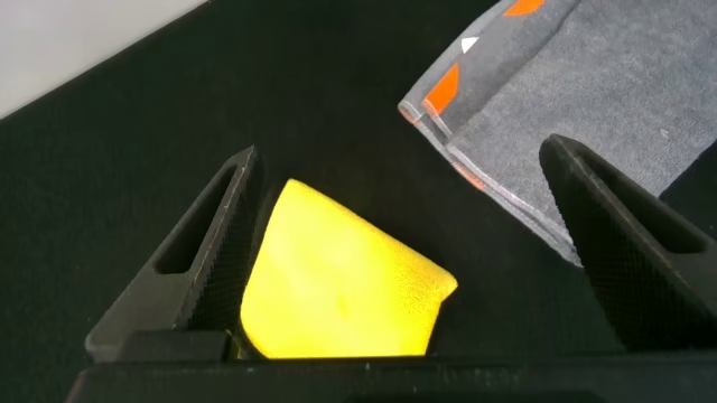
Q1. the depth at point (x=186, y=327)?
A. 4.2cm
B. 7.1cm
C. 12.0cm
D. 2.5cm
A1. B.

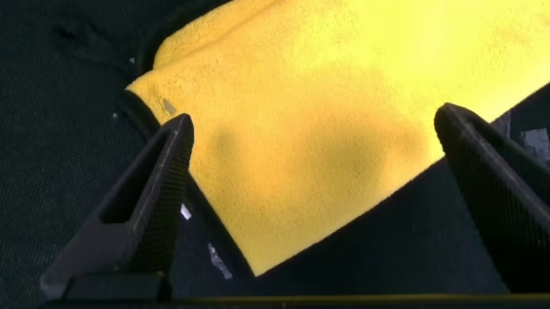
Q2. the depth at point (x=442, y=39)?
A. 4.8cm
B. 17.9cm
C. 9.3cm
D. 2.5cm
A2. B.

